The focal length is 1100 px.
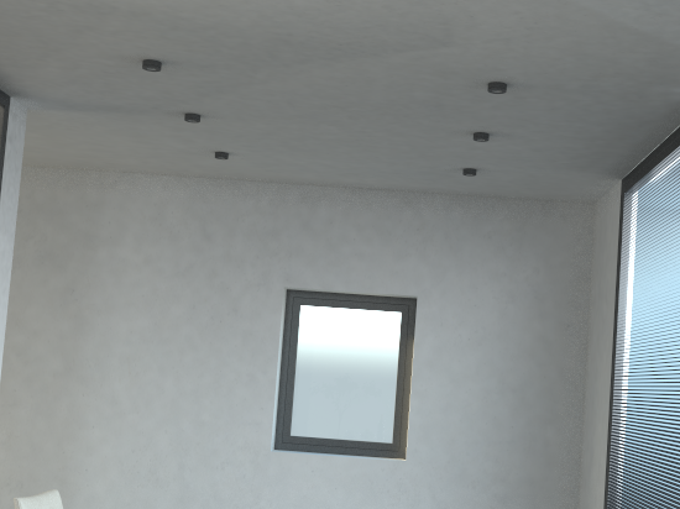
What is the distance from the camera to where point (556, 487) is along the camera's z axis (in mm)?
7124

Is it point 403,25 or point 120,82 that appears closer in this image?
point 403,25

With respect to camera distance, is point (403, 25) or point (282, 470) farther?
point (282, 470)

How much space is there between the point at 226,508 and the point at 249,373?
0.90m

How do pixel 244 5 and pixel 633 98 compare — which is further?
pixel 633 98

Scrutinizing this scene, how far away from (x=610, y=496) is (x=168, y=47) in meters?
3.45

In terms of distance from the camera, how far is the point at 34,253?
7501 millimetres

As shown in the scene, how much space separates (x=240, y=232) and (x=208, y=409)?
3.95 ft

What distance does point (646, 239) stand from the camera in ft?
18.8

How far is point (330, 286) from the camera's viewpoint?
7364 mm

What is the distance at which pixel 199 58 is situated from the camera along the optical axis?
465 cm

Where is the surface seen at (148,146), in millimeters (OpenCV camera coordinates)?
(-1131, -639, 6568)

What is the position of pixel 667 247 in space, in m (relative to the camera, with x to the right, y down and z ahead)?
(1.57, -0.03, 5.23)

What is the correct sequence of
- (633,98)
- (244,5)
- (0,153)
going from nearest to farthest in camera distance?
(244,5)
(633,98)
(0,153)

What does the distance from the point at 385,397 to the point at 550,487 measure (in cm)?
126

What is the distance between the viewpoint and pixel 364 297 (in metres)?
7.54

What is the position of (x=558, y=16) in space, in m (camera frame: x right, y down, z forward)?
(0.75, -0.82, 3.79)

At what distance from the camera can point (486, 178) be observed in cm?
673

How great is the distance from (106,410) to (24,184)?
64.8 inches

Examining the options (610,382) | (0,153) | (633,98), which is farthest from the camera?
(610,382)

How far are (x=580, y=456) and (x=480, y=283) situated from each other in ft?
4.33

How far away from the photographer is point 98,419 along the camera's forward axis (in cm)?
734

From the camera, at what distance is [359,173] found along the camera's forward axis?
690cm
